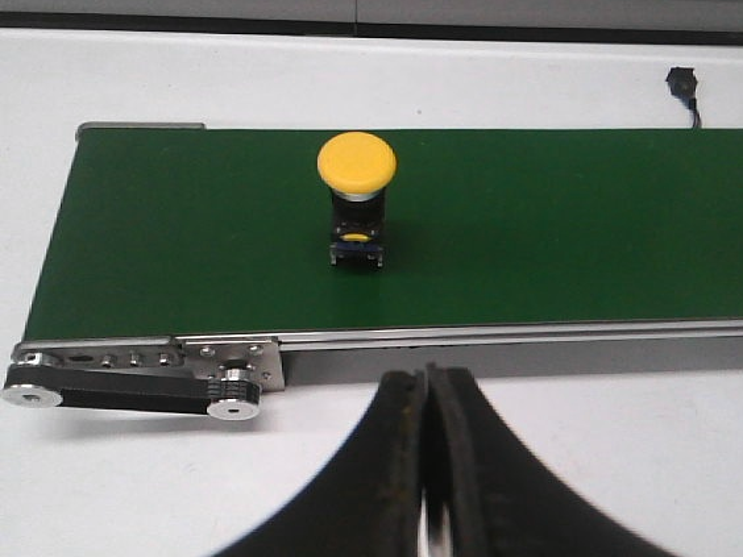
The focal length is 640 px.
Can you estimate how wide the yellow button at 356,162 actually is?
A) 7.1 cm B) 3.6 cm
B) 3.6 cm
